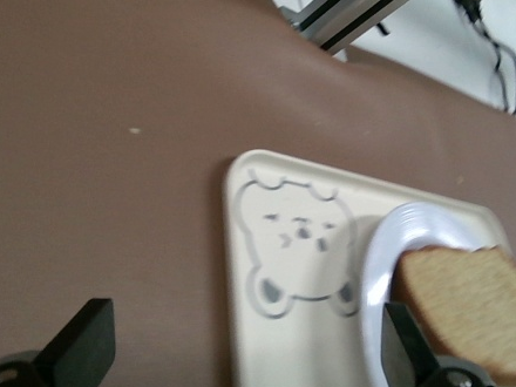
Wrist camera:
Describe the move, relative to the hand, that would put the fingertips at the tray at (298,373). Answer in cm.
2.3 cm to the right / 8.2 cm down / 10.9 cm forward.

Camera view: the plate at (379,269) left or right of the gripper?
Right.

How far must the fingertips go to be at the top slice? Answer in cm.
Approximately 24.7 cm.

How much does the wrist need to advance for the fingertips to be even with the plate? Answer in cm.
Approximately 15.3 cm.

